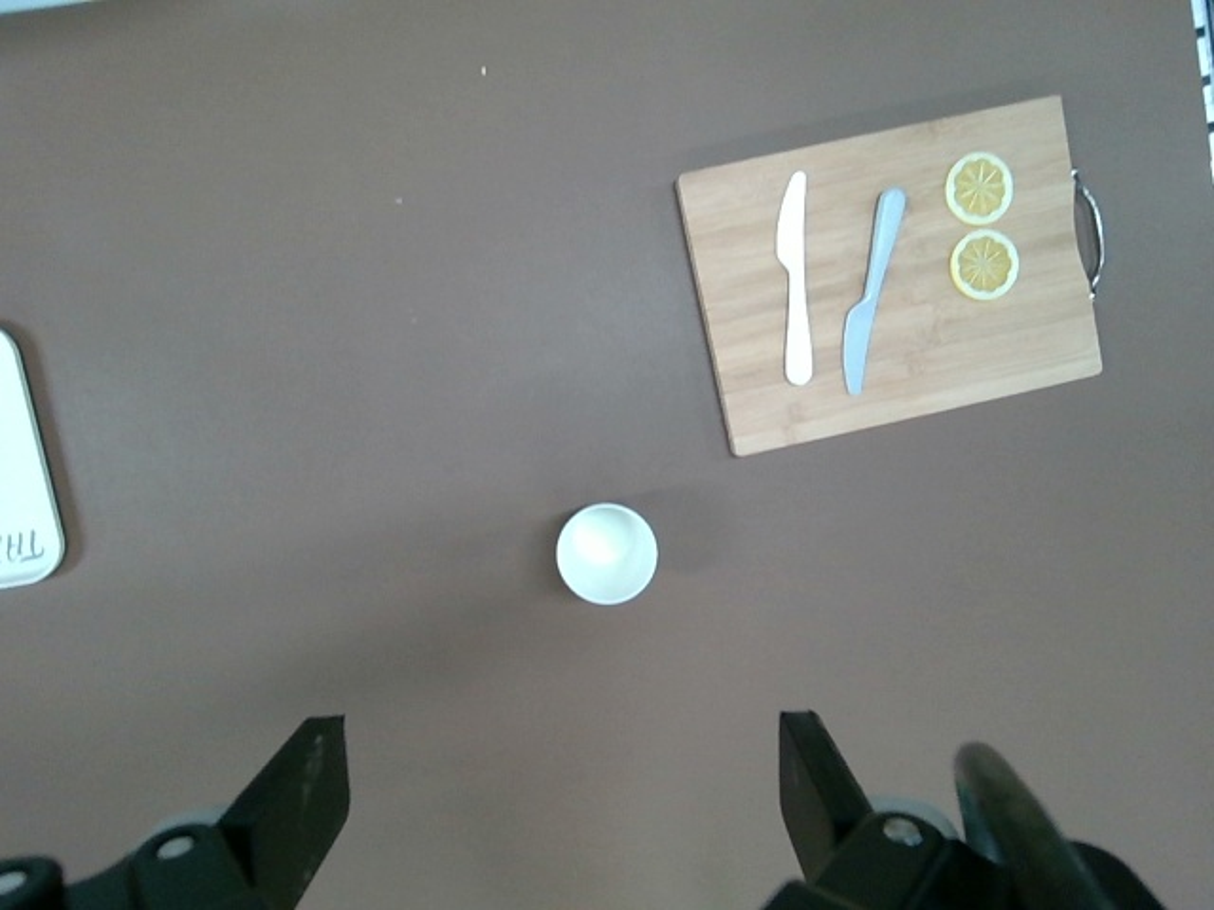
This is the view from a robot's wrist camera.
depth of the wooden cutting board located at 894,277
It's about 0.625 metres away.
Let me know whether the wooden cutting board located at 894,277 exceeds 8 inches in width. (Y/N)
Y
